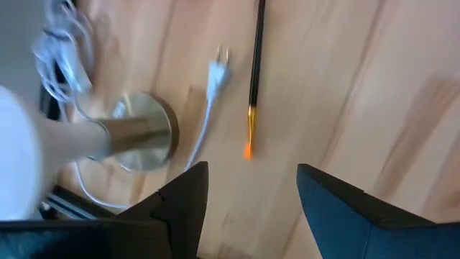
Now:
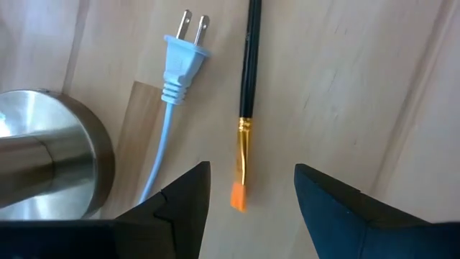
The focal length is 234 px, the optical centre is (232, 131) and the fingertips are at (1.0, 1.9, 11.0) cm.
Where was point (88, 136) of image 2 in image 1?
[167, 117]
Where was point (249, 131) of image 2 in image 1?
[254, 115]
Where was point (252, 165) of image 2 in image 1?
[255, 134]
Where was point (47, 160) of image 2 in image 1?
[145, 130]
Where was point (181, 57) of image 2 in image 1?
[217, 74]
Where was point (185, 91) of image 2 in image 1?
[219, 94]
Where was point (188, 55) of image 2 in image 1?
[221, 73]
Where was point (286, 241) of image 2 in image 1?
[275, 179]
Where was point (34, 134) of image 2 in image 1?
[141, 115]
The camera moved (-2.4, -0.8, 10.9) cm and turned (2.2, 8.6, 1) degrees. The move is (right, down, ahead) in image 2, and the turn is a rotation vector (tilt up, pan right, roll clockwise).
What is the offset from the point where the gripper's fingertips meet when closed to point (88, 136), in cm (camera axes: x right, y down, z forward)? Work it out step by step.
In image 1: (167, 117)
Lens distortion: small, but there's too little parallax to triangulate reliably
Depth by eye ~ 14.5 cm
Right of the camera = (x - centre x) * depth / focal length = (88 - 232) * 14.5 / 234 = -8.9 cm
Down from the camera = (y - centre y) * depth / focal length = (136 - 131) * 14.5 / 234 = 0.3 cm
Offset = (right, down, depth) - fingertips = (-8.9, 0.3, 14.5) - (1.0, 1.9, 11.0) = (-9.9, -1.6, 3.5) cm
Would closing now pinch that exact spot? no
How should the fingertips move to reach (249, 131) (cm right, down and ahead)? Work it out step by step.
In image 1: (254, 115)
Lens distortion: small
Corrected for the turn = (254, 115) rotated by (-2.2, -8.6, -1) degrees = (219, 124)
Parallax in x = 219 - 249 = -30 px
Pixels from centre = 219 - 232 = -13 px
Depth = (focal length * move right - pixels from centre * move ahead) / parallax = (234 * (-2.4) - (-13) * 10.9) / (-30) = (-561.6 - (-141.7)) / (-30) = -419.9 / (-30) = 14.0 cm
Right of the camera = (x - centre x) * depth / focal length = (249 - 232) * 14.0 / 234 = 1.0 cm
Down from the camera = (y - centre y) * depth / focal length = (131 - 131) * 14.0 / 234 = 0.0 cm
Offset = (right, down, depth) - fingertips = (1.0, 0.0, 14.0) - (1.0, 1.9, 11.0) = (0.0, -1.9, 3.0) cm
Would closing now pinch that exact spot? no
